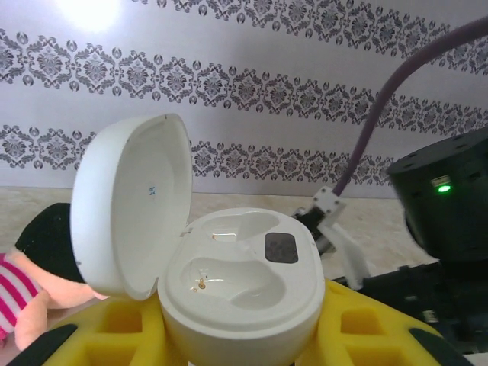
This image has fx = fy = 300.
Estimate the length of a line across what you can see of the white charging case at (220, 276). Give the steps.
Real size ≈ 6.0 cm
Endpoints: (83, 157), (302, 348)
Size in pixels = √((302 - 83)² + (348 - 157)²) = 291 px
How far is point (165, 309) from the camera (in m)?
0.06
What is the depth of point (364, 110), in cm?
59.4
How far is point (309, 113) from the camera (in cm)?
56.9
